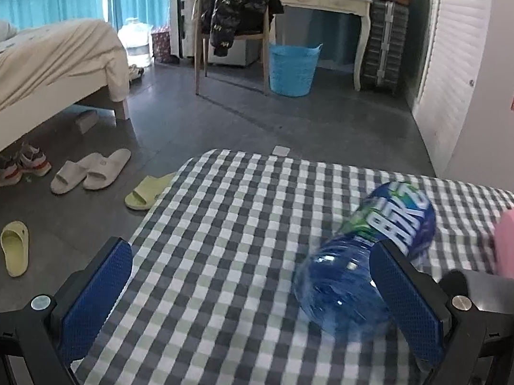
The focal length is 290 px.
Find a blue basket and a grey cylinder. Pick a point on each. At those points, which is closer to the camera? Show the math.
Blue basket: at (290, 65), depth ≈ 179.0 cm
Grey cylinder: at (476, 286), depth ≈ 11.6 cm
Depths: 11.6 < 179.0
Closer to the camera: grey cylinder
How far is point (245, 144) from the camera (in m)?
1.40
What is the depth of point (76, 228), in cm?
87.4
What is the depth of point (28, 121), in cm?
95.1
